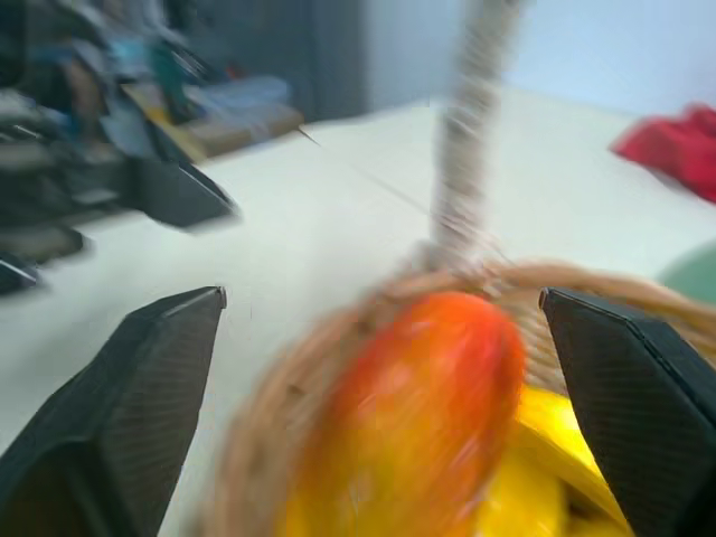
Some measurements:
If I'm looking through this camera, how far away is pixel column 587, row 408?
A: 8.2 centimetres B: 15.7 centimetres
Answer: A: 8.2 centimetres
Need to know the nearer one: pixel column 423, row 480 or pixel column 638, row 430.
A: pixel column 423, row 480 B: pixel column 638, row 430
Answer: B: pixel column 638, row 430
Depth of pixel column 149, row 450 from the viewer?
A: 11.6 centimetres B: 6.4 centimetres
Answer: B: 6.4 centimetres
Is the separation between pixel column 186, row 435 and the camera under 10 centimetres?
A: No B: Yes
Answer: B: Yes
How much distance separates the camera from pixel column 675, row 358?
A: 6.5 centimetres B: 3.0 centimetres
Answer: A: 6.5 centimetres
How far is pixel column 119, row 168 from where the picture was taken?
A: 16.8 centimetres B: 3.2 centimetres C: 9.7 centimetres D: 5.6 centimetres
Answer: A: 16.8 centimetres
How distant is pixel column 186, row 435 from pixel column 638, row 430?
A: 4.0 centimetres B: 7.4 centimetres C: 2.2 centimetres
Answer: B: 7.4 centimetres
